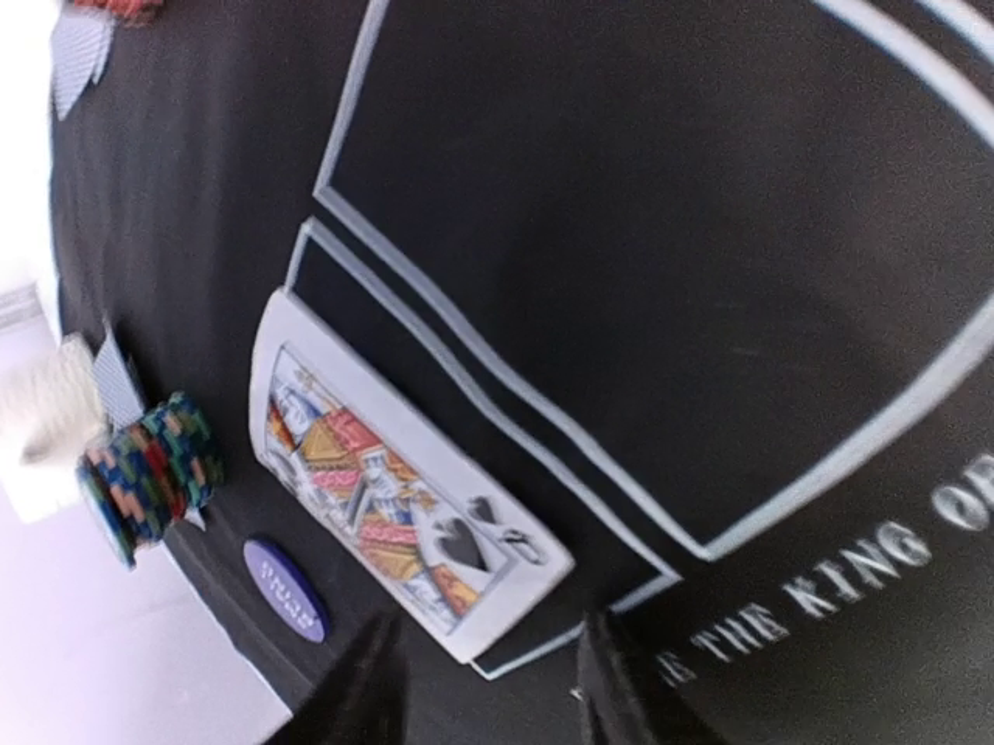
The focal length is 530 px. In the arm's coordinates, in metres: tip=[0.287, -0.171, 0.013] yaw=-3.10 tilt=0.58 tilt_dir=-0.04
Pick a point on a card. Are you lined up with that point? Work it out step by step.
Card: pixel (454, 547)
Spot straight below the gripper: (515, 608)
Error right in the image ≈ -0.016 m
Error up in the image ≈ 0.010 m
Image right, in the arm's axes = (cos(yaw), sin(yaw)) = (cos(-3.10), sin(-3.10)) = (-0.999, -0.042)
Image up, in the arm's axes = (-sin(yaw), cos(yaw)) = (0.042, -0.999)
Move = error right · image right + error up · image up = -0.016 · (-0.999, -0.042) + 0.010 · (0.042, -0.999) = (0.016, -0.009) m
New position = tip + move = (0.287, -0.171) + (0.016, -0.009) = (0.303, -0.180) m
Length of the move = √(0.016² + (-0.009)²) = 0.018 m
Lined up (within 0.02 m)? 0.018 < 0.02, so yes
